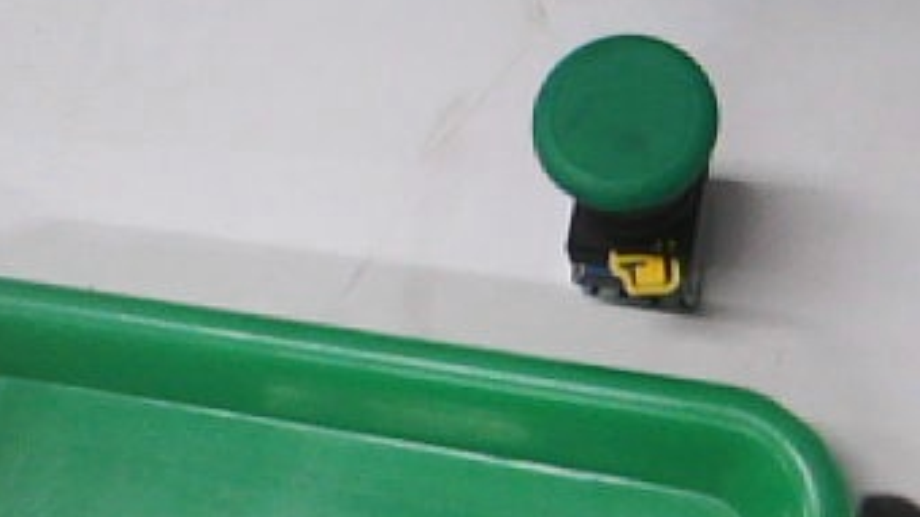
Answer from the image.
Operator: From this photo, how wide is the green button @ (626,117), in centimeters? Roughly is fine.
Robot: 4
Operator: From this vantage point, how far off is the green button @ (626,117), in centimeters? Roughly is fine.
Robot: 27
